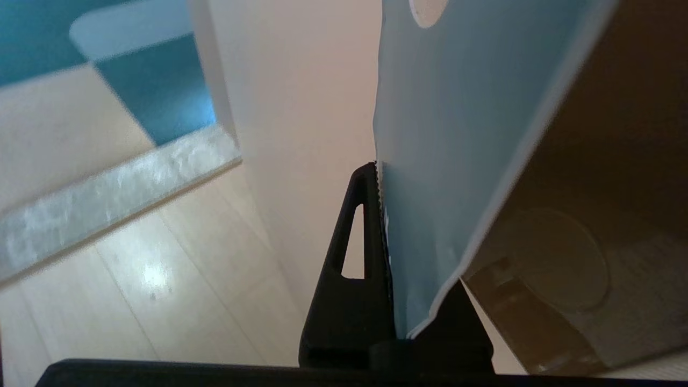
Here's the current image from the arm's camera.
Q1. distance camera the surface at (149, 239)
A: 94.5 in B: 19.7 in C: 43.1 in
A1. C

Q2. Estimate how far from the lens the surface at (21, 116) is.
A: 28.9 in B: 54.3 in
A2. B

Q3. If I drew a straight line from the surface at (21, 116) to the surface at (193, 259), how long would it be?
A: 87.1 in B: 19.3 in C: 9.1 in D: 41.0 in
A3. D

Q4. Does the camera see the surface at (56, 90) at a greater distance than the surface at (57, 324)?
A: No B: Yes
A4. B

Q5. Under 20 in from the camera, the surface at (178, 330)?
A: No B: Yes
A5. A

